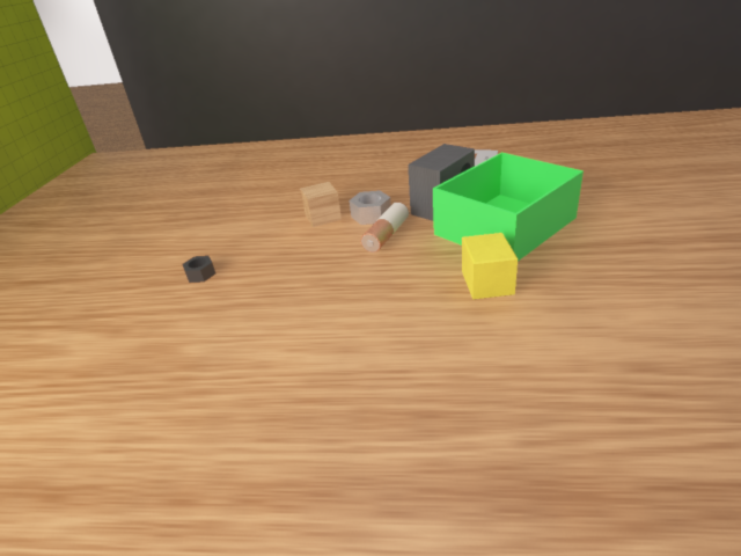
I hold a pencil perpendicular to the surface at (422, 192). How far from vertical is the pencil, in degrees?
around 90 deg
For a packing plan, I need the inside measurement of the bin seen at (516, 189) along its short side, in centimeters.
around 8.7 cm
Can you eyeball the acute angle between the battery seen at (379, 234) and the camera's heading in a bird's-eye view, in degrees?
around 30 deg
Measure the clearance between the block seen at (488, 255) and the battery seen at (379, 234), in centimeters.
around 8.2 cm
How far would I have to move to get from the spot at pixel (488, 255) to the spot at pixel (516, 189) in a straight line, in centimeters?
around 17.4 cm
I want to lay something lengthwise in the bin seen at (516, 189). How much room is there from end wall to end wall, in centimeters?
around 10.6 cm
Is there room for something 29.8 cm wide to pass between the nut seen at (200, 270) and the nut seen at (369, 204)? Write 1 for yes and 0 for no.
0
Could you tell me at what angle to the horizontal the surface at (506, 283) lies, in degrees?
around 90 deg
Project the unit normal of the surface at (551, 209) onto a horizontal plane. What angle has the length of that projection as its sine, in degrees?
around 90 deg
